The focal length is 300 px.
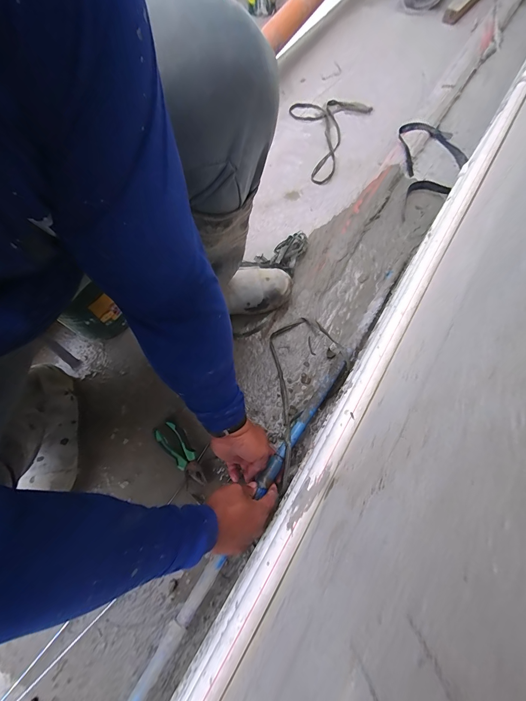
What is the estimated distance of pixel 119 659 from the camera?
0.49 m

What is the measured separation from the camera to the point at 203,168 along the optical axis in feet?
1.15

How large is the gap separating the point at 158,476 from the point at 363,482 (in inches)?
19.17

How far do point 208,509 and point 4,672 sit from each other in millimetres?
463

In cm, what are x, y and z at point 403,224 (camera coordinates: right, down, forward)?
(37.1, -33.2, 80.0)

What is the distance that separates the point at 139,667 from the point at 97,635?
0.282 ft

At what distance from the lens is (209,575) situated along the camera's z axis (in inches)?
18.11

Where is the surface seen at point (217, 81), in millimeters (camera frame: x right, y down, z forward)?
(-44, -261, 295)

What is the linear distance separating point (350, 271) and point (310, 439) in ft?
1.38

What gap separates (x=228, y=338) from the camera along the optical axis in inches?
15.22

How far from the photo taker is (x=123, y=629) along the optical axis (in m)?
0.50

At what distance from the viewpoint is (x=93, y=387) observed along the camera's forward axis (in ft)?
2.23

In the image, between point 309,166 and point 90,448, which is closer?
point 90,448

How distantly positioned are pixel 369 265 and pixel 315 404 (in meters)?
0.41

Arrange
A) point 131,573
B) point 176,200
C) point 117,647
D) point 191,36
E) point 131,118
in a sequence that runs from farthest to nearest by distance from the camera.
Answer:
point 117,647, point 131,573, point 191,36, point 176,200, point 131,118

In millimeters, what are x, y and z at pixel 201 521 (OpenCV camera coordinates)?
(-80, 223, 396)

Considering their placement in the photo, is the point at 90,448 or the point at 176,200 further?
the point at 90,448

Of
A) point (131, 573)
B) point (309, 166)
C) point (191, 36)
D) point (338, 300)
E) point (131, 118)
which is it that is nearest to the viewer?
point (131, 118)

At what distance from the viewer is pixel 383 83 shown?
1.01m

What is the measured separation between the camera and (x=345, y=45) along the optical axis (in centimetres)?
109.0

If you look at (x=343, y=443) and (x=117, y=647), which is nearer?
(x=343, y=443)

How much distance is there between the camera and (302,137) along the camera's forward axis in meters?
0.94

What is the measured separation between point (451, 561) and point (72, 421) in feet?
2.23
